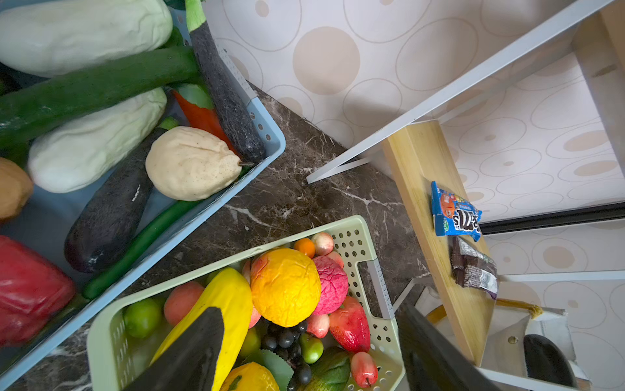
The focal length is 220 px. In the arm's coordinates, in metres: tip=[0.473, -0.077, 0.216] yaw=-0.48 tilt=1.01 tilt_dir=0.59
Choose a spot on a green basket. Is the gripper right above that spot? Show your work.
Green basket: at (359, 237)
Going straight down, the gripper lands at: (197, 301)
Gap right in the picture ≈ 0.191 m
Gap up in the picture ≈ 0.077 m
Picture right, in the arm's axes = (cos(yaw), sin(yaw)) = (cos(-0.48), sin(-0.48)) = (0.887, -0.462)
Picture up, in the arm's axes = (-sin(yaw), cos(yaw)) = (0.462, 0.887)
Move = gap right · picture right + gap up · picture up = 0.191 · (0.887, -0.462) + 0.077 · (0.462, 0.887) = (0.205, -0.020) m
Goal = tip + move = (0.473, -0.077) + (0.205, -0.020) = (0.678, -0.097) m
Length of the move = √(0.205² + (-0.020)²) = 0.206 m
Lined up (within 0.02 m)? 0.206 ≥ 0.02, so no
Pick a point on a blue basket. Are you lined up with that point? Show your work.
Blue basket: at (270, 135)
Going straight down, the gripper lands at: (197, 301)
Gap right in the picture ≈ 0.035 m
Gap up in the picture ≈ 0.173 m
Picture right, in the arm's axes = (cos(yaw), sin(yaw)) = (cos(-0.48), sin(-0.48)) = (0.887, -0.462)
Picture up, in the arm's axes = (-sin(yaw), cos(yaw)) = (0.462, 0.887)
Move = gap right · picture right + gap up · picture up = 0.035 · (0.887, -0.462) + 0.173 · (0.462, 0.887) = (0.111, 0.137) m
Goal = tip + move = (0.473, -0.077) + (0.111, 0.137) = (0.584, 0.060) m
Length of the move = √(0.111² + 0.137²) = 0.176 m
Lined up (within 0.02 m)? 0.176 ≥ 0.02, so no
